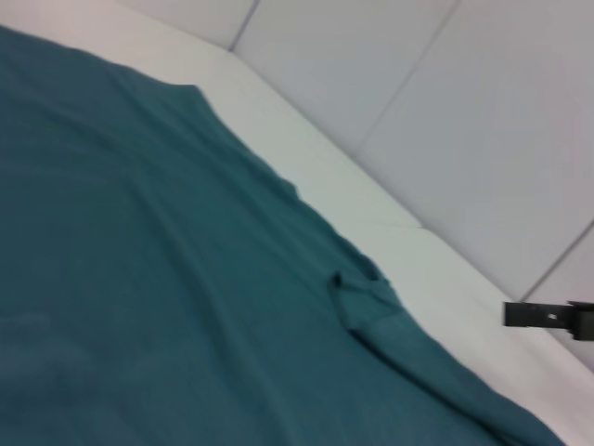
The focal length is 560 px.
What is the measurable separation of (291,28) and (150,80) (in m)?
0.497

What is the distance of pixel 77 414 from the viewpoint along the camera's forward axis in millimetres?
257

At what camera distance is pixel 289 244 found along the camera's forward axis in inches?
21.56

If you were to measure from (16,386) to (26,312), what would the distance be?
0.050 meters

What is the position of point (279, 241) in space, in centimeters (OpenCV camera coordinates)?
(-1.1, 1.4, 54.4)

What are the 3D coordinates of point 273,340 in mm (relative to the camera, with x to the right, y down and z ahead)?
(-12, 80, 397)

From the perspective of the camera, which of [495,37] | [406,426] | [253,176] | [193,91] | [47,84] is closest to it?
[406,426]

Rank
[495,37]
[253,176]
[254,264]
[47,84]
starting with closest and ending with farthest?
[254,264] → [47,84] → [253,176] → [495,37]

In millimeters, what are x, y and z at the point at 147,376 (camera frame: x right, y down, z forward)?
(-76, 79, 301)

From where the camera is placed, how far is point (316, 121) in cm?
109.7

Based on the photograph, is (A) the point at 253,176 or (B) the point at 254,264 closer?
(B) the point at 254,264

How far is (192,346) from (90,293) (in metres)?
0.067

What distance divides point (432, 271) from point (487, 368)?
189 millimetres

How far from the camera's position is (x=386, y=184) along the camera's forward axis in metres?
1.000

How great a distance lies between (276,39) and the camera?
3.805 ft

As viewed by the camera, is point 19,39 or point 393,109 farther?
point 393,109

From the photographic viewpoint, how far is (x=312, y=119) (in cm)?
110.1

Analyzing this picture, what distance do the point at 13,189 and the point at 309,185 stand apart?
0.434 meters

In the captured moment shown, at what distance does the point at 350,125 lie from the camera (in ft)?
3.445

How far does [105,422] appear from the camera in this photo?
0.262 meters

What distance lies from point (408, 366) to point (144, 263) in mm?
236

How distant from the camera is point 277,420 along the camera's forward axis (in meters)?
0.330

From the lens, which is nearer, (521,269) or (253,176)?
(253,176)
